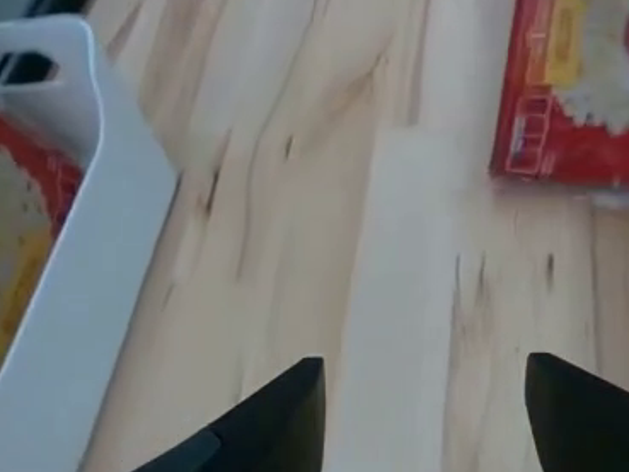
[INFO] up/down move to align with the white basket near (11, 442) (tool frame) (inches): 2 down
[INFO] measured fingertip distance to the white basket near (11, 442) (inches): 6
